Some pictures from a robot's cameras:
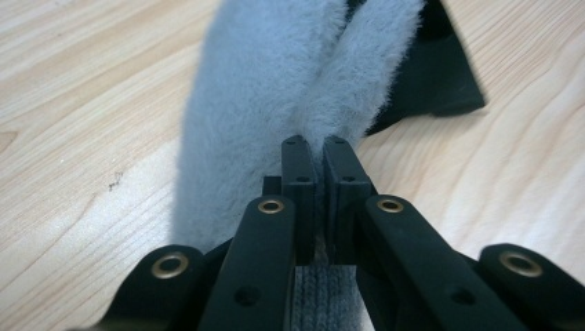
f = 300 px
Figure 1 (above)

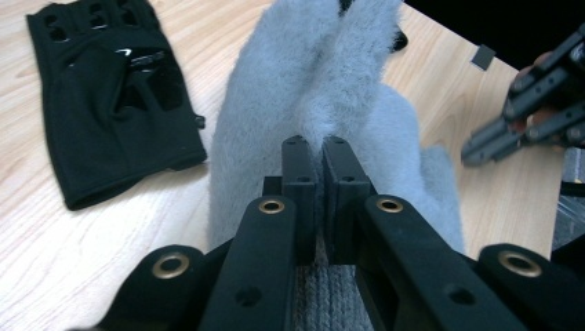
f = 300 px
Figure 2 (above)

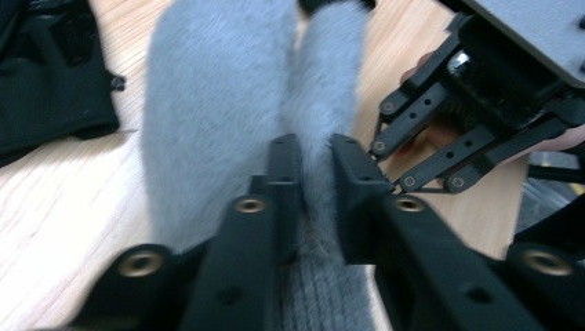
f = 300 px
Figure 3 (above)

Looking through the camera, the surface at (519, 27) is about 0.11 m away.
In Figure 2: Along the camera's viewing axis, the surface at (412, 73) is 0.33 m out.
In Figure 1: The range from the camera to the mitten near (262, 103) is 0.16 m.
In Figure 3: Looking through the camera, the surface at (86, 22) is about 0.20 m away.
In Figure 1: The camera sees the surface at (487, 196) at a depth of 0.15 m.
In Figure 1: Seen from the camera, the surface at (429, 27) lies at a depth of 0.18 m.
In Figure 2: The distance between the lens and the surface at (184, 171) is 0.22 m.
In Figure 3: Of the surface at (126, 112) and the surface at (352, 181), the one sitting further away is the surface at (126, 112).
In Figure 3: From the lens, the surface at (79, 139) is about 0.17 m away.
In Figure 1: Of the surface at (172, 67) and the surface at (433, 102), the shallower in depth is the surface at (433, 102).
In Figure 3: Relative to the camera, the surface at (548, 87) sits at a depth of 0.12 m.
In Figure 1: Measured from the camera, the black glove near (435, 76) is 0.17 m away.
